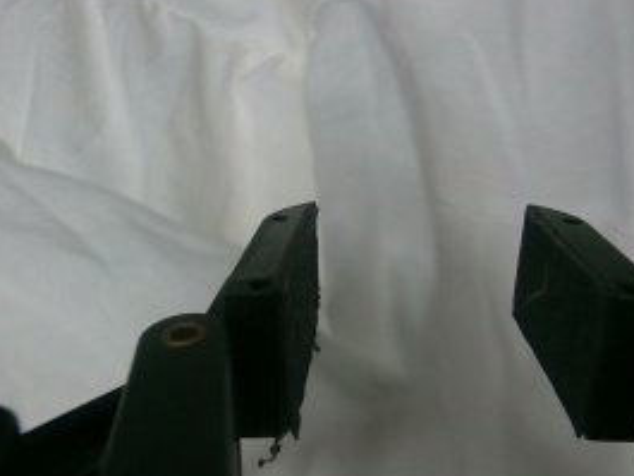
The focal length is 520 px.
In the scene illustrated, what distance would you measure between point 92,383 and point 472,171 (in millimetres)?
150

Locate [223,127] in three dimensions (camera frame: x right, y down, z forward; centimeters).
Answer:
(-3.7, -4.5, 21.3)

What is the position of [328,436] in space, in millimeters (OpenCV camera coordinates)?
(4, 60, 159)

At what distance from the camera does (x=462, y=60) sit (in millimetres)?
224

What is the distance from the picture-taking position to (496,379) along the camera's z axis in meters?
0.16

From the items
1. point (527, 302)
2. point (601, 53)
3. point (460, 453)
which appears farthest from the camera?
point (601, 53)

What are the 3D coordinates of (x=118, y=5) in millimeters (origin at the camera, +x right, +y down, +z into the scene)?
(-95, -113, 258)

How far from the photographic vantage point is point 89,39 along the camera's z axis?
24.8 cm

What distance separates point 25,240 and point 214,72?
0.328 ft

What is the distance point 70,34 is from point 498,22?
7.88 inches

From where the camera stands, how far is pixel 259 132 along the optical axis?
0.21 metres

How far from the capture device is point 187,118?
0.22 meters

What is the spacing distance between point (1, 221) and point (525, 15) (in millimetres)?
238

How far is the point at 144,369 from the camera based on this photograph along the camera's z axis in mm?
66

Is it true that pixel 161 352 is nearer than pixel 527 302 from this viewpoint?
Yes

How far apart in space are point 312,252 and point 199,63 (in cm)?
15.5

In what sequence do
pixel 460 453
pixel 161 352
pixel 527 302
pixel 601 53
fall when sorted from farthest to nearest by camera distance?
pixel 601 53, pixel 460 453, pixel 527 302, pixel 161 352

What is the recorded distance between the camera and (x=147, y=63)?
23.4 cm

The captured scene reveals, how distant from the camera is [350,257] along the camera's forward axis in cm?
18.0

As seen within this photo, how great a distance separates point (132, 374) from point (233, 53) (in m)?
0.20

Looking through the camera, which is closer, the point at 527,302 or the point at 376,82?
the point at 527,302

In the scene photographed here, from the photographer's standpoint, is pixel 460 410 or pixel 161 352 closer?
pixel 161 352

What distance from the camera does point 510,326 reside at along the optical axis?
0.542 feet
